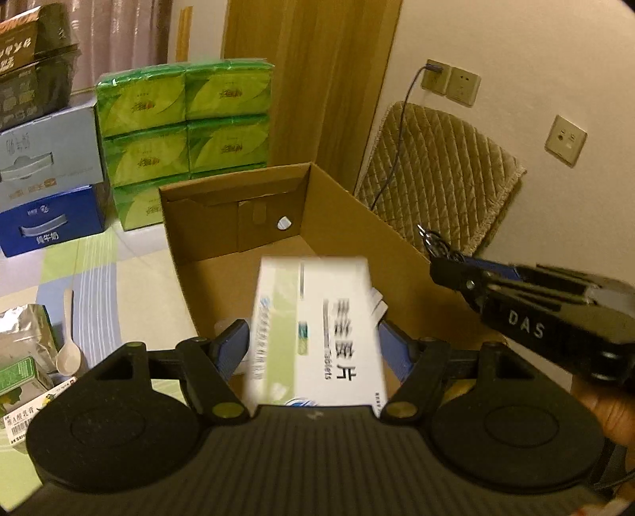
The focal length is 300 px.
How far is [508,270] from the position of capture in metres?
0.172

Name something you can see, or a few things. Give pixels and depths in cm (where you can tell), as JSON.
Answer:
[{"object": "white spoon", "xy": [67, 349]}, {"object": "dark blue carton", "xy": [49, 224]}, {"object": "pale blue carton", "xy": [47, 155]}, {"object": "open cardboard box", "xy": [349, 214], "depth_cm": 35.1}, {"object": "foil pouch", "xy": [24, 337]}]

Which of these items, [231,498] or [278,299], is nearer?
[231,498]

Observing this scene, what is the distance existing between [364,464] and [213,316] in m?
0.318

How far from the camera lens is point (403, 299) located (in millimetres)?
308

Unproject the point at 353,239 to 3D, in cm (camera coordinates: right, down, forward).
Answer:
(4.6, -1.9, 35.9)

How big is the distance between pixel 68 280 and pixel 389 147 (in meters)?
0.790

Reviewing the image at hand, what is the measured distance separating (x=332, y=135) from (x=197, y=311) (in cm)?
66.3

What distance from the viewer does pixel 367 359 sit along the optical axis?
12.6cm

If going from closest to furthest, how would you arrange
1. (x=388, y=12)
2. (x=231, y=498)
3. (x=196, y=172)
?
(x=231, y=498)
(x=196, y=172)
(x=388, y=12)

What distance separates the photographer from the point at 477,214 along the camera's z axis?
601 mm

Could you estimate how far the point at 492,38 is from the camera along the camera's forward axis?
0.465 meters

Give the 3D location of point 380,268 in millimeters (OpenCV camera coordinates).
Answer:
(73, 16, 329)

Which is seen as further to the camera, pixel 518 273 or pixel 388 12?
pixel 388 12

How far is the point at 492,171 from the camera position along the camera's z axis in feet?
1.798

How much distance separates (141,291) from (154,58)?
1.160 m

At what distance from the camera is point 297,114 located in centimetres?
69.8

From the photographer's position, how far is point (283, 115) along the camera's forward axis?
0.675 m
